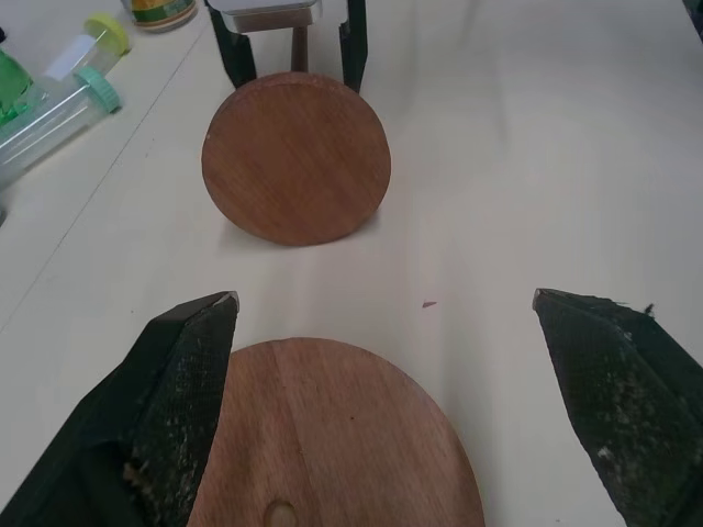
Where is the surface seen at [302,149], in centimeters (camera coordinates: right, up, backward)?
(-2.2, 5.3, -19.9)

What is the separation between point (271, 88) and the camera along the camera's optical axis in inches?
7.10

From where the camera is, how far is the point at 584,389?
0.268ft

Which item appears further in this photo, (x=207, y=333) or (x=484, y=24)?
(x=484, y=24)

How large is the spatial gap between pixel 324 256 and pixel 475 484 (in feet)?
0.423

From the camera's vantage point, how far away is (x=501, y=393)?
178 mm

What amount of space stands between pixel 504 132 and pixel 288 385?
0.196 meters

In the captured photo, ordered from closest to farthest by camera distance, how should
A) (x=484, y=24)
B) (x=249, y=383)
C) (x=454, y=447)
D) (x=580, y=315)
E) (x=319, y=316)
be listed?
(x=580, y=315) < (x=454, y=447) < (x=249, y=383) < (x=319, y=316) < (x=484, y=24)

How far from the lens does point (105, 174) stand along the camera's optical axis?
303 mm

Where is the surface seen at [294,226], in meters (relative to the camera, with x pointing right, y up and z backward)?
(-0.030, 0.020, -0.228)

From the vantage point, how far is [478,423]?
6.79 inches

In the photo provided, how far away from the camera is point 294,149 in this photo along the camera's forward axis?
0.652 ft

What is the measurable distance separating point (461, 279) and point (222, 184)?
0.125m

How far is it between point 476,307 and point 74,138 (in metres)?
0.326

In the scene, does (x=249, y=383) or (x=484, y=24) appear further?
(x=484, y=24)

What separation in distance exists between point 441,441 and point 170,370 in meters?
0.124

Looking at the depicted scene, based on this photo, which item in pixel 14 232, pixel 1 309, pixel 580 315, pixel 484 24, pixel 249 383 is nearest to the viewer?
pixel 580 315

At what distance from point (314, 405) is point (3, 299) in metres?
0.211

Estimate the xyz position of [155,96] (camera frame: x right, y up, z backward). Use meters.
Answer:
(-0.160, 0.138, -0.350)

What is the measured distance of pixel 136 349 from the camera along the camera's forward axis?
69mm

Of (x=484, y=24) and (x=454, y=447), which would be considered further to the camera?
(x=484, y=24)

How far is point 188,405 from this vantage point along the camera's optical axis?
0.072 meters

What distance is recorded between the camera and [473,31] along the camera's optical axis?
33.1cm
